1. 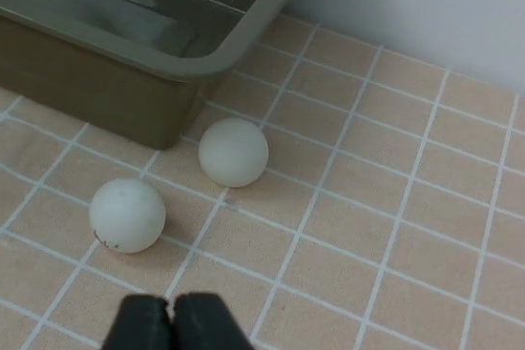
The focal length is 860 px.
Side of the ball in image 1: left.
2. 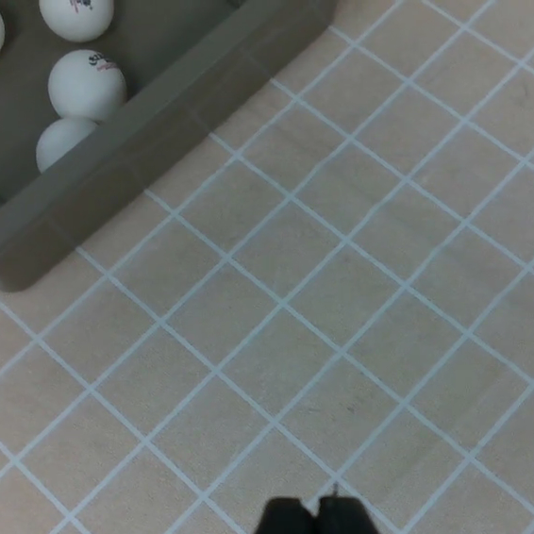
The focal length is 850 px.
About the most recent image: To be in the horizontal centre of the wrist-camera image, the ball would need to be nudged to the right.
